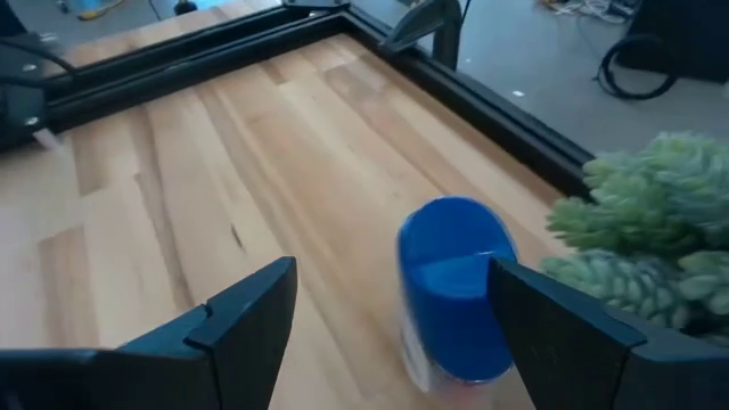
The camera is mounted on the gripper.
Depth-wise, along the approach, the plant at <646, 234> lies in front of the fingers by 1.1 cm.
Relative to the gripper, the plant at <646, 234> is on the right.
